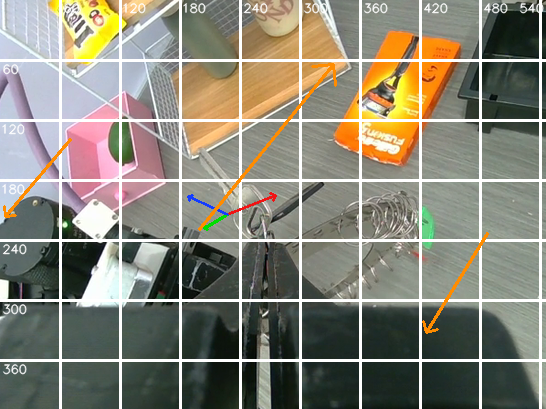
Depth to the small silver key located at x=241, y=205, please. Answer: 14.8 cm
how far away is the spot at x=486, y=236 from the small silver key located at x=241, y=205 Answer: 37.1 cm
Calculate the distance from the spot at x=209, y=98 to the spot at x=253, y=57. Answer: 10.2 cm
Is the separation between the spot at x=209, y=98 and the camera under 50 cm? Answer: no
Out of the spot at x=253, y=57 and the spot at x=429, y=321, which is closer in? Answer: the spot at x=429, y=321
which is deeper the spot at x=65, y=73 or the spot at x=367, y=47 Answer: the spot at x=367, y=47
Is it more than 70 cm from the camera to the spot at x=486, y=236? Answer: no
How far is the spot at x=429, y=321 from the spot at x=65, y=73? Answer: 46.9 cm
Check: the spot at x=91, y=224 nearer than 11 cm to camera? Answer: no
